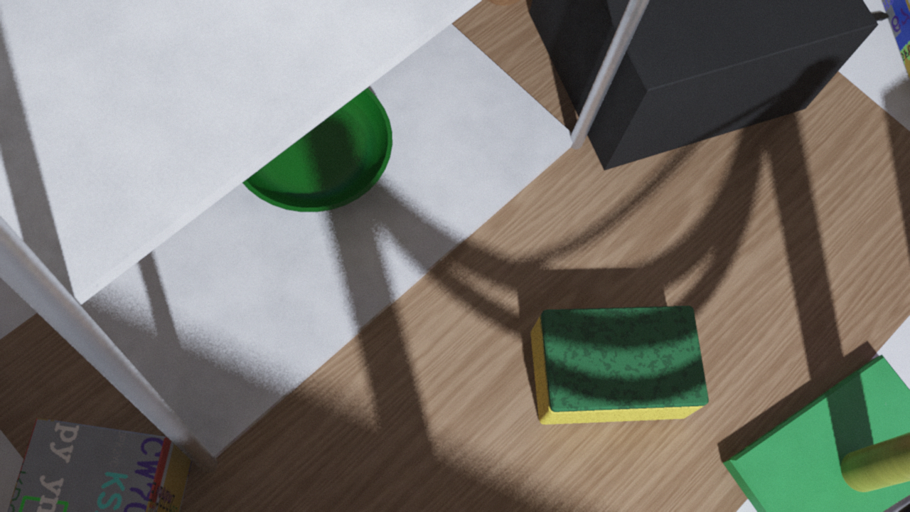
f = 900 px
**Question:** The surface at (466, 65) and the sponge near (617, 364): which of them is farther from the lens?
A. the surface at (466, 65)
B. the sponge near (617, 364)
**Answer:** A

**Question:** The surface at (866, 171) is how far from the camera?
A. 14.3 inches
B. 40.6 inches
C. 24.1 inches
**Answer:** C

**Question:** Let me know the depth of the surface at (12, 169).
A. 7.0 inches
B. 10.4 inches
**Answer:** B

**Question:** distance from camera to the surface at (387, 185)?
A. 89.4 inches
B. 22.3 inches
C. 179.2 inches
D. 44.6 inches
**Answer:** B

